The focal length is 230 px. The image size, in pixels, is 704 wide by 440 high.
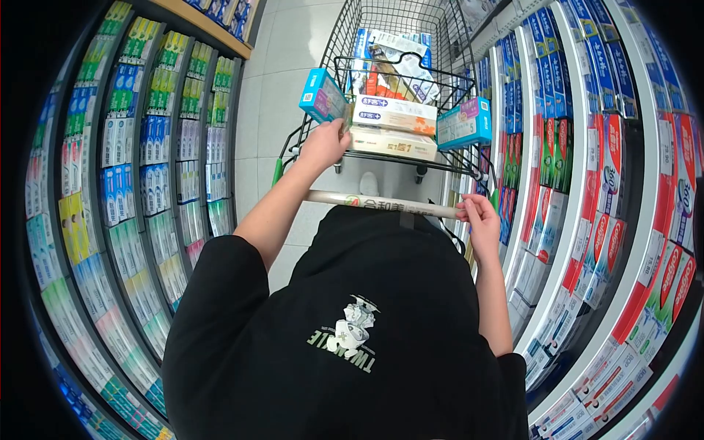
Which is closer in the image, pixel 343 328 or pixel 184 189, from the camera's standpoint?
pixel 343 328

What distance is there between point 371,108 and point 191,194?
1127mm

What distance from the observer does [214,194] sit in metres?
1.18

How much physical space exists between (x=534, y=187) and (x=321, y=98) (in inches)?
25.82

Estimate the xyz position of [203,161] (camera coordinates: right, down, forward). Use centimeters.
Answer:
(-101.7, -41.0, 106.4)

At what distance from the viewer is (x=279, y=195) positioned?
368 mm

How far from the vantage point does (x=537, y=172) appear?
0.52m

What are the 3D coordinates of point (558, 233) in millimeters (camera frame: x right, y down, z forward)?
(528, 16, 461)

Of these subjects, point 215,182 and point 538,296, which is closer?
point 538,296

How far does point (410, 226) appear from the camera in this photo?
1.217ft

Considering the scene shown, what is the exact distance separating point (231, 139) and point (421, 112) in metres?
1.32

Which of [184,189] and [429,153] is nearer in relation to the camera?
[429,153]

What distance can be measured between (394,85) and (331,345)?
88.0cm

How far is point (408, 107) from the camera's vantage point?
575mm

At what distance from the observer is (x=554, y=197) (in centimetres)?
47.2

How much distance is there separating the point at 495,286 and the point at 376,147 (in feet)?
1.36

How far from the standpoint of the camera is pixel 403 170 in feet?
4.34

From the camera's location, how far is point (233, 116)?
4.005 ft

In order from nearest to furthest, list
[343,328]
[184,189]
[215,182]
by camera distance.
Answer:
[343,328] < [184,189] < [215,182]

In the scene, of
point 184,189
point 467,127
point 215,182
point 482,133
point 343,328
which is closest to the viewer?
point 343,328

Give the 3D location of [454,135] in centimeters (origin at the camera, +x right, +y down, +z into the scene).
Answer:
(24.5, -26.2, 56.7)

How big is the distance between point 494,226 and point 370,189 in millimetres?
1016

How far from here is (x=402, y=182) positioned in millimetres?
1357
